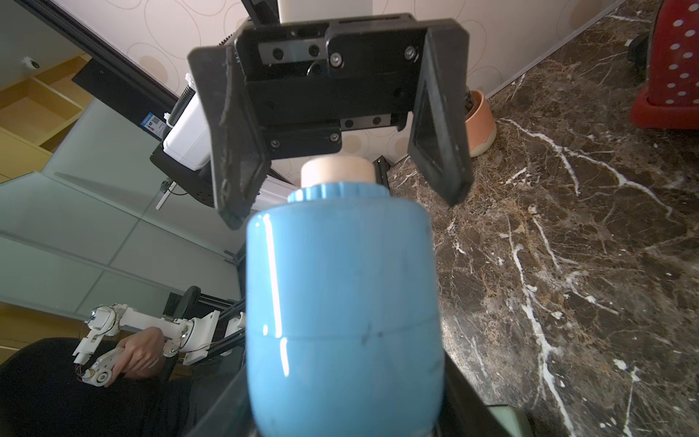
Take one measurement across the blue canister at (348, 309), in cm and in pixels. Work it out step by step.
Physical size ≈ 5.3 cm
Edge pixels: (246, 309), (438, 309)
Apparent size = 438 − 246 = 192 px
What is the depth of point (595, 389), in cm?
26.0
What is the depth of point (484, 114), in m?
0.45
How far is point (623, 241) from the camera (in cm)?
29.9
